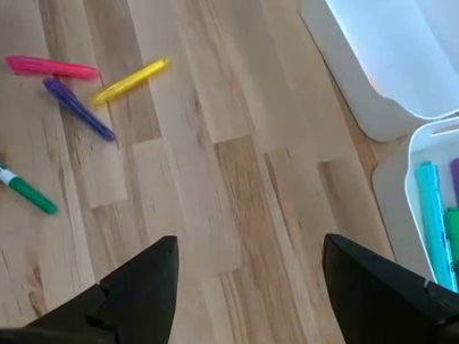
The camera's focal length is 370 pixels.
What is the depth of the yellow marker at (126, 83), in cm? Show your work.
True size ≈ 8.5 cm
Edge pixels: (91, 102), (168, 61)
Size in the image = √((168 − 91)² + (102 − 61)²) = 87 px
Distance from the camera = focal length × true size ÷ size in the image = 370 × 8.5 ÷ 87 = 36.1 cm
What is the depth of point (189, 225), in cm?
33.3
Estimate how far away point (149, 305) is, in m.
0.08
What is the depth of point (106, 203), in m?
0.33
